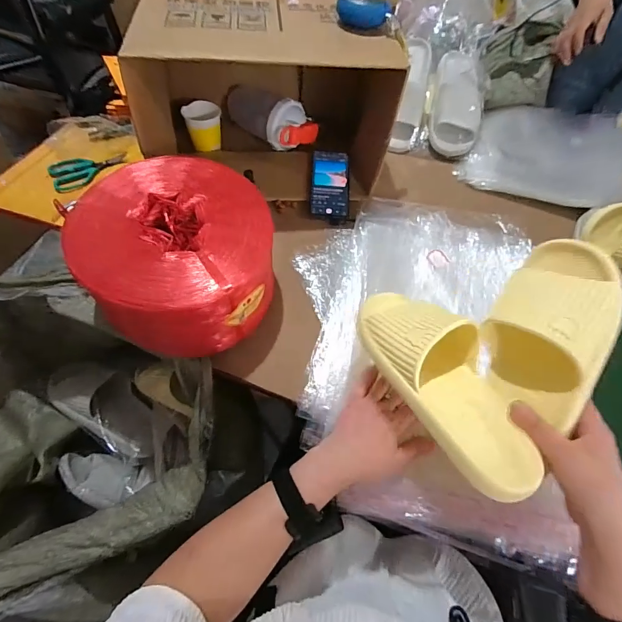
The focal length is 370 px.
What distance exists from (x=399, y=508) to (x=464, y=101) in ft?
2.774

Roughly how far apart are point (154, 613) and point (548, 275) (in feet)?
1.598

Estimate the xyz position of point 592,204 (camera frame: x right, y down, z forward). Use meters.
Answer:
(0.561, -0.213, 0.737)

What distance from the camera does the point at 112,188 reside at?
0.526 meters

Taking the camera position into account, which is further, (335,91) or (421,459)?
(335,91)

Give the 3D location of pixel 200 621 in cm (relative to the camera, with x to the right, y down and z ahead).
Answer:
(-10.0, 28.2, 33.6)

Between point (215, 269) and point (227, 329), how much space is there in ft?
0.336

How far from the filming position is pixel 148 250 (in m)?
0.504

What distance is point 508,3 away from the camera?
211.9 cm

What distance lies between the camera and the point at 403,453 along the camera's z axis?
0.442m

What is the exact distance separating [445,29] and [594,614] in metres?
1.096

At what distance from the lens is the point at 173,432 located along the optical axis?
69.4cm

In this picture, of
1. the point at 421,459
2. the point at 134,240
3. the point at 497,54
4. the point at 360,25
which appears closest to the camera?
the point at 421,459

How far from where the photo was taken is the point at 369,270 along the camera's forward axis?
565mm

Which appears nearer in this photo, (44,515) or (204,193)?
(204,193)

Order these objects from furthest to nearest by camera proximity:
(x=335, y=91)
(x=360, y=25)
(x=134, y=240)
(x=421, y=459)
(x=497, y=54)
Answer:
(x=497, y=54) → (x=335, y=91) → (x=360, y=25) → (x=134, y=240) → (x=421, y=459)

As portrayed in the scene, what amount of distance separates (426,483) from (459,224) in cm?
45.2

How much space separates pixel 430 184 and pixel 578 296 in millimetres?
495

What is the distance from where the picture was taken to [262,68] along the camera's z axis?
751mm

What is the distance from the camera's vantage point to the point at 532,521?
0.416 m

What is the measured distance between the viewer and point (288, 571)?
1.479 ft

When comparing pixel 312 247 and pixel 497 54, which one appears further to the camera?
pixel 497 54

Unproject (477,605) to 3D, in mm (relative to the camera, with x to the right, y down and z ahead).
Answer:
(209, 369, 465)
